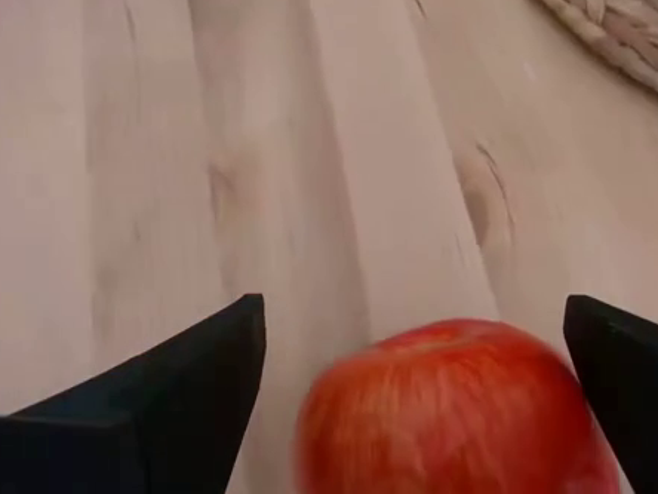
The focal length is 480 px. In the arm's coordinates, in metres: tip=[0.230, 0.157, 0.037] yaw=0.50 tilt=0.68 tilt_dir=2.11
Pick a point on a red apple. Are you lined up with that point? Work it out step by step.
Red apple: pixel (455, 404)
Spot straight below the gripper: (413, 338)
Offset right in the picture ~ 0.005 m
Offset up in the picture ~ -0.019 m
Picture right, in the arm's axes = (cos(yaw), sin(yaw)) = (cos(0.50), sin(0.50)) = (0.878, 0.479)
Picture up, in the arm's axes = (-sin(yaw), cos(yaw)) = (-0.479, 0.878)
Move = offset right * picture right + offset up * picture up = 0.005 * (0.878, 0.479) + (-0.019) * (-0.479, 0.878) = (0.013, -0.014) m
New position = tip + move = (0.230, 0.157) + (0.013, -0.014) = (0.243, 0.143) m
Distance to move = sqrt(0.013**2 + (-0.014)**2) = 0.019 m
Lined up (within 0.02 m)? 0.019 < 0.02, so yes
